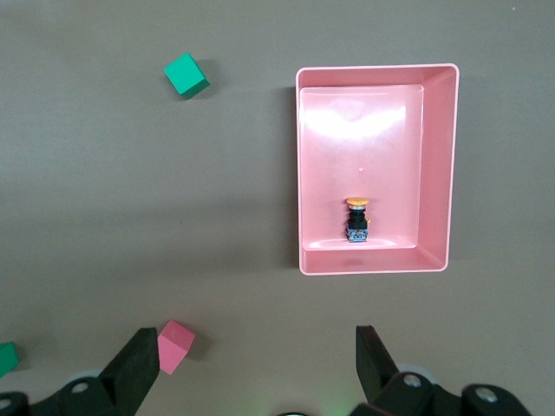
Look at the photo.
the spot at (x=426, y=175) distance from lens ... 60 centimetres
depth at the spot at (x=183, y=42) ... 58 centimetres
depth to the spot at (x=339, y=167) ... 62 centimetres
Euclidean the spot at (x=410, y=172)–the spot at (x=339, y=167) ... 13 centimetres
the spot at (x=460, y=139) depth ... 60 centimetres
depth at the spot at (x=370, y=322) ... 67 centimetres
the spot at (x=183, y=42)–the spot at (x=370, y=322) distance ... 63 centimetres
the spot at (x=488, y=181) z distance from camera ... 61 centimetres
